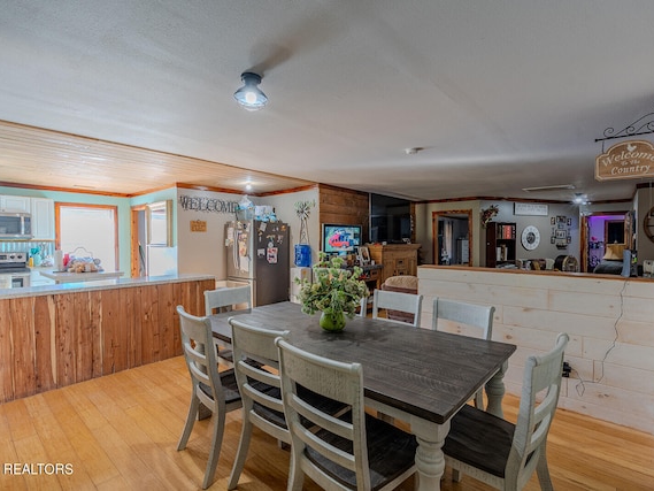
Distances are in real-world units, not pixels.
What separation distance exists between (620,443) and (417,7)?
110 inches

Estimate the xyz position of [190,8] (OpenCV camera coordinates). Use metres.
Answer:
(-0.54, -0.93, 1.37)

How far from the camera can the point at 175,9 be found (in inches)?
54.3

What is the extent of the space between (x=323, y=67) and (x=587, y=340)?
262 cm

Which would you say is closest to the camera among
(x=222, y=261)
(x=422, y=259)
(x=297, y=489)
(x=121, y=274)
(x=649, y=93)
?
(x=297, y=489)

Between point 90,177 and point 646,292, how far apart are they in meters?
6.33

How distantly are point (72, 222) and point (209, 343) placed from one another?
5993 mm

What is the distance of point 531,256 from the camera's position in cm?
834

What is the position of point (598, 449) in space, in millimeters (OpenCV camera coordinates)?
(1688, 1266, 2081)

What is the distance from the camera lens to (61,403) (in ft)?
9.12

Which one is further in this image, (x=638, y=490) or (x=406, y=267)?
(x=406, y=267)

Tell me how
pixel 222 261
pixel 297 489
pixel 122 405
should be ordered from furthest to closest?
pixel 222 261 > pixel 122 405 > pixel 297 489

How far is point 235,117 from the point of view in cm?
262

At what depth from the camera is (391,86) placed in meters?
2.07

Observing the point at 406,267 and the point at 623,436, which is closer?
the point at 623,436

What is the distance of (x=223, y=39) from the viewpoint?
5.19ft

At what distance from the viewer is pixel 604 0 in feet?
4.22

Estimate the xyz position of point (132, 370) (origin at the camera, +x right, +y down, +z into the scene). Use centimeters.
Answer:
(-189, 122, 342)

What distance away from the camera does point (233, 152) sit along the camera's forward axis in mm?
3628

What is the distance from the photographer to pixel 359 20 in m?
1.44

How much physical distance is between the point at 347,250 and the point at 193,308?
3002mm

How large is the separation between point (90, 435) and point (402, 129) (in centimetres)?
319

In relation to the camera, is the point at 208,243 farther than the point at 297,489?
Yes
